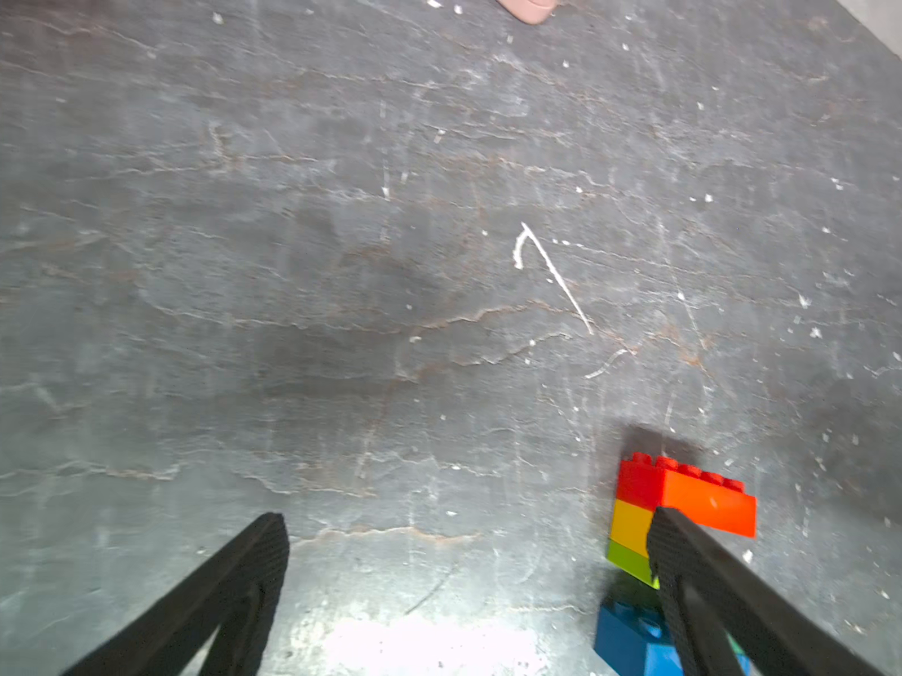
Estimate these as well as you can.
Q1. How far laterally do the gripper fingers have to travel to be aligned with the blue brick at (634, 644)?
A: left 7.4 centimetres B: right 7.4 centimetres
A1. B: right 7.4 centimetres

Q2. Vertically, in the gripper's view, how far is the blue brick at (634, 644) from the jaws' center line?
A: up 10.8 centimetres B: down 10.8 centimetres
A2. B: down 10.8 centimetres

Q3. How much farther forward along the tool axis is the blue brick at (634, 644) than the fingertips?
A: 2.8 centimetres B: 1.7 centimetres C: 7.4 centimetres D: 4.5 centimetres
A3. A: 2.8 centimetres

